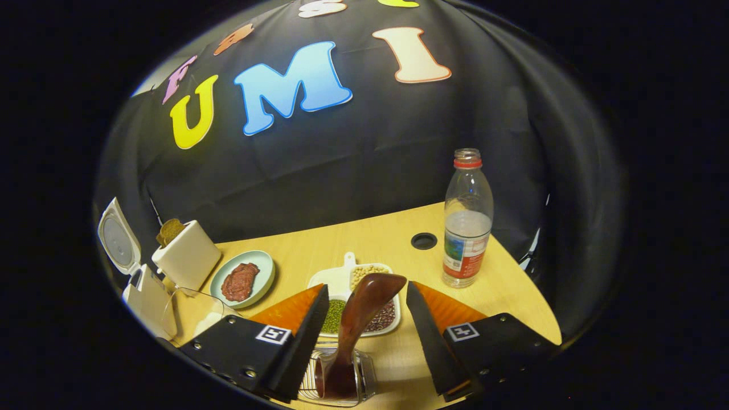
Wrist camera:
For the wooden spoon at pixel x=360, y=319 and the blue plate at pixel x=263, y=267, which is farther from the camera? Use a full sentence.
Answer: Between the wooden spoon at pixel x=360, y=319 and the blue plate at pixel x=263, y=267, the one lying at greater depth is the blue plate.
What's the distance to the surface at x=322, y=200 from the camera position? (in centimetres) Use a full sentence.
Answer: From the lens, the surface at x=322, y=200 is about 50.8 centimetres away.
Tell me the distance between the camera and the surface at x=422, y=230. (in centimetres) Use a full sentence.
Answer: In this image, the depth of the surface at x=422, y=230 is roughly 37.3 centimetres.
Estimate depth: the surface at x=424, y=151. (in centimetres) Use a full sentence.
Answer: The range from the camera to the surface at x=424, y=151 is 44.2 centimetres.
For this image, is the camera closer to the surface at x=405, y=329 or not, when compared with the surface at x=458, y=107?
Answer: Yes.
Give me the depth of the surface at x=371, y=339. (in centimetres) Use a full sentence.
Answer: The surface at x=371, y=339 has a depth from the camera of 17.6 centimetres.
